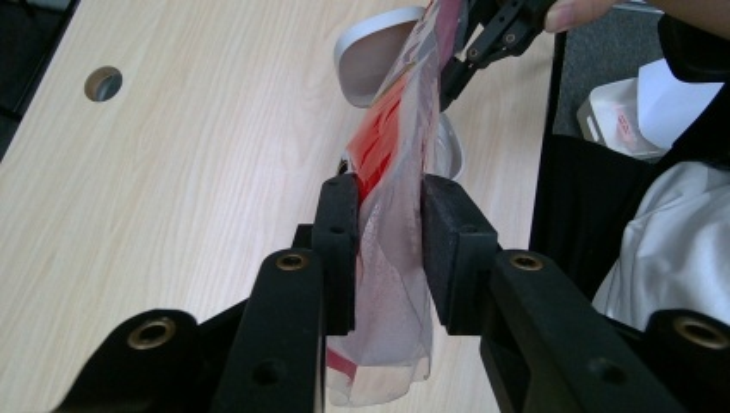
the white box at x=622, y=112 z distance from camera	95.0 centimeters
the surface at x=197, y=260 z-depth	38.5 centimeters
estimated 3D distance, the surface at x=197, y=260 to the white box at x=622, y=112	104.9 centimeters
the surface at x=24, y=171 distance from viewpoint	43.1 centimeters
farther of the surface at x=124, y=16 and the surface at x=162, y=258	the surface at x=124, y=16
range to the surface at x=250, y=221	39.1 centimeters
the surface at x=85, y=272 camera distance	39.2 centimeters
